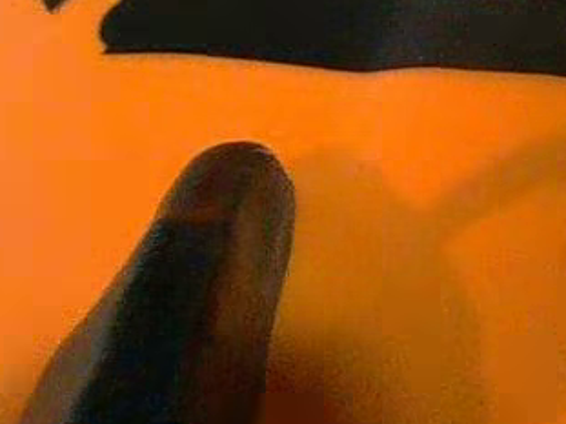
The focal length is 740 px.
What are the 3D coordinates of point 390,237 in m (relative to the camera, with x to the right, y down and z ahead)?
(0.015, 0.003, 0.100)

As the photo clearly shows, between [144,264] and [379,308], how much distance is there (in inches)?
1.32

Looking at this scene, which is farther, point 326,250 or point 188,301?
point 326,250

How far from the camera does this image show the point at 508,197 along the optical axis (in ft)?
0.289

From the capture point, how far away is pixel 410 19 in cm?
11.3

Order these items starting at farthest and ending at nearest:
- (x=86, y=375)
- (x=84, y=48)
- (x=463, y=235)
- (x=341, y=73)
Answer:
(x=84, y=48), (x=341, y=73), (x=463, y=235), (x=86, y=375)

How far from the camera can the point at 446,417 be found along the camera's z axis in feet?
0.254

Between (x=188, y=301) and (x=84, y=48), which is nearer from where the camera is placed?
(x=188, y=301)

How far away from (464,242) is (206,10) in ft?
0.240

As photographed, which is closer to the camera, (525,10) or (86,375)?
(86,375)

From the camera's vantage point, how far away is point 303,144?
11.6 cm

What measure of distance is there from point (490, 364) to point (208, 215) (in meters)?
0.033

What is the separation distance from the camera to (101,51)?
151 mm

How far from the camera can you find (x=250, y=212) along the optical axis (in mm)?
83

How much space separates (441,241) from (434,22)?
37 mm

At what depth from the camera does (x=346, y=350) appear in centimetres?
9.4

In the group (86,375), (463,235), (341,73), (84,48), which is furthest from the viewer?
(84,48)

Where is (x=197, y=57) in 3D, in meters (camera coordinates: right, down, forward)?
(-0.015, -0.028, 0.136)

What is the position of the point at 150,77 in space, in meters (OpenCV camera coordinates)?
(-0.025, -0.025, 0.141)

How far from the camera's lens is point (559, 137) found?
0.085 metres

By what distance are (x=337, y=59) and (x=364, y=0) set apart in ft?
0.036

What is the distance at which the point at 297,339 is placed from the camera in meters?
0.099
